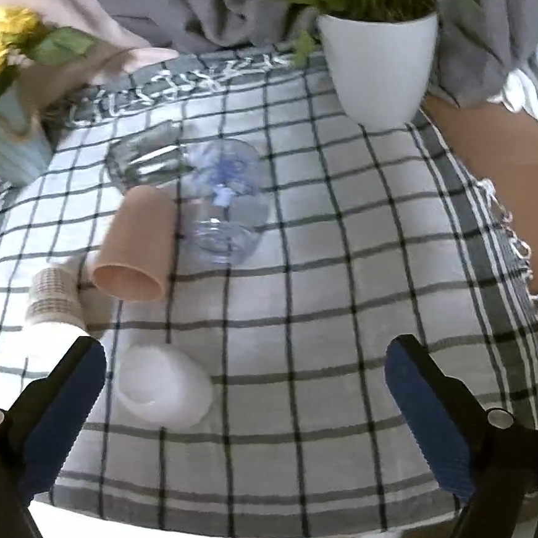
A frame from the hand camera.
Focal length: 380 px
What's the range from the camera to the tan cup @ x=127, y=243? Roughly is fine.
344 mm.
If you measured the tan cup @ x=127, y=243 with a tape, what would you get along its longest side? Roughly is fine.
120 mm.
